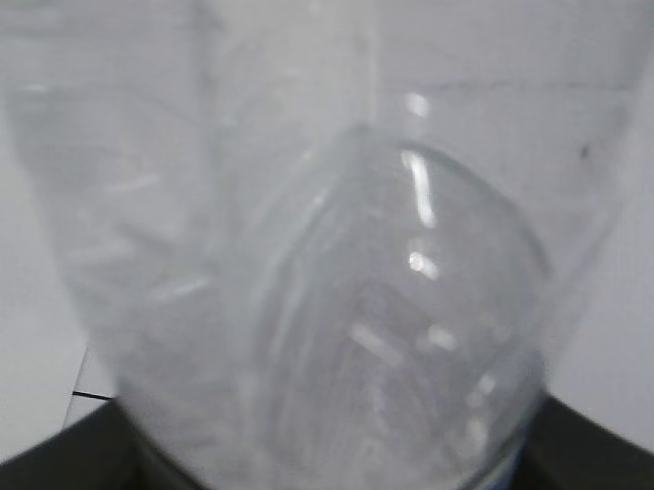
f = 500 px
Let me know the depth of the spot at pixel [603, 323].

36.6 cm.

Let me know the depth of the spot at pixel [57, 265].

50.5 cm.

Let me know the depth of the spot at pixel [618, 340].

36.1 cm.

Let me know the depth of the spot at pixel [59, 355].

51.6 cm.

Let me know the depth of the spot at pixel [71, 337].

53.0 cm.

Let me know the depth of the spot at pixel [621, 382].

35.3 cm.

